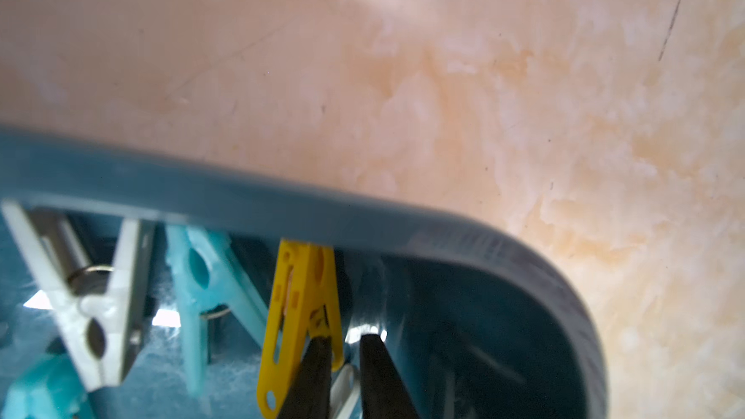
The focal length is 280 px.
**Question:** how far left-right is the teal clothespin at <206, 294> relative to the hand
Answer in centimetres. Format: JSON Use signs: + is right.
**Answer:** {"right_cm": -4.0}

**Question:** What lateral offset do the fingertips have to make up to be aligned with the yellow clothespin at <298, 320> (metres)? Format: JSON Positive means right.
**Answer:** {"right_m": -0.012}

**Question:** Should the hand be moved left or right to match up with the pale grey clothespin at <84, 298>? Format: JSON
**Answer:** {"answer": "left"}

